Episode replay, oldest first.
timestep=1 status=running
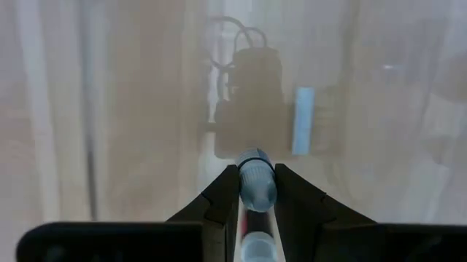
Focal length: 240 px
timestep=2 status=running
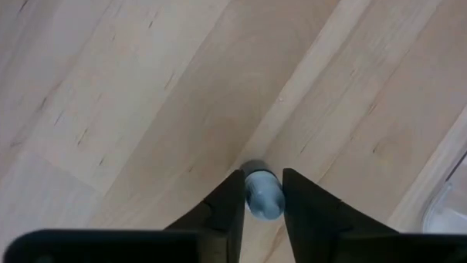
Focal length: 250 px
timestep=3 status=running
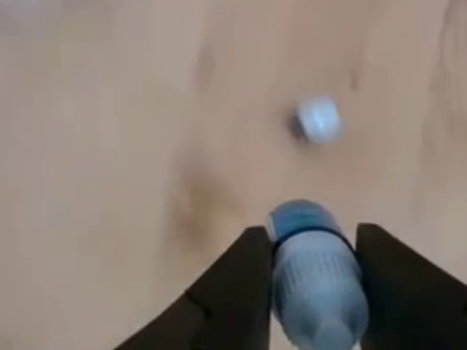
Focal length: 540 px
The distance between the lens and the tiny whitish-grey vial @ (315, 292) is 88 millimeters.
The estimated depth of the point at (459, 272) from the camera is 329 millimeters.
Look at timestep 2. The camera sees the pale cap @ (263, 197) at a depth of 98 millimeters.
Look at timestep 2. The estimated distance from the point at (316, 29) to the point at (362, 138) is 64 millimeters.
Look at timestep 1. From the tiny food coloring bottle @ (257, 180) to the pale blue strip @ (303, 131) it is 60 millimeters.
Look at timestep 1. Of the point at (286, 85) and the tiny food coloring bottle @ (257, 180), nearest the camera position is the tiny food coloring bottle @ (257, 180).
